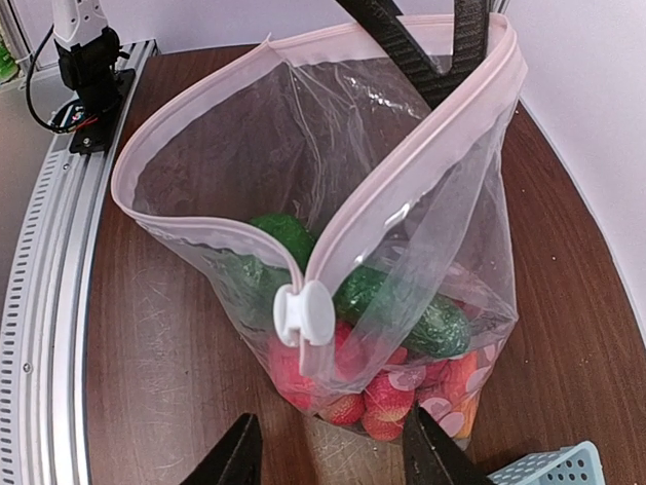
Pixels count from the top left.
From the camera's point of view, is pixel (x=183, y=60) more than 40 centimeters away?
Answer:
Yep
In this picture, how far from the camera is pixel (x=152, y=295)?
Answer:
~32.5 centimeters
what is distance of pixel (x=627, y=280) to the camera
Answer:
~39.0 centimeters
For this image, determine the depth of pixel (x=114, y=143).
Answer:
~42.2 centimeters
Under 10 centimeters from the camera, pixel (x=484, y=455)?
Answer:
Nope
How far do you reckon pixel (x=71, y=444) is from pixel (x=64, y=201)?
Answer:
~29.5 centimeters
